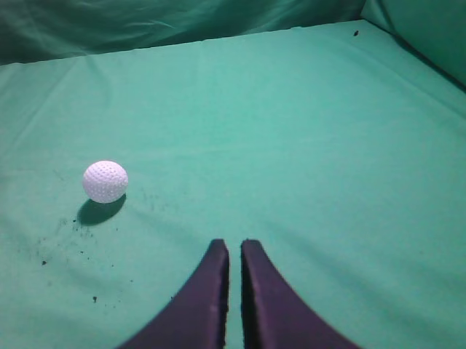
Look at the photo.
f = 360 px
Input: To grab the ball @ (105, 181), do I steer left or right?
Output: Left
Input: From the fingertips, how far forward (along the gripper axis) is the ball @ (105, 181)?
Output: 7.5 inches
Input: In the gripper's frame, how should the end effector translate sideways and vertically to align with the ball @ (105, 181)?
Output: Left 4.3 inches, down 3.0 inches
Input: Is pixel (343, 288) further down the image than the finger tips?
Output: Yes
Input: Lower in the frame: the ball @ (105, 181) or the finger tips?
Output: The finger tips
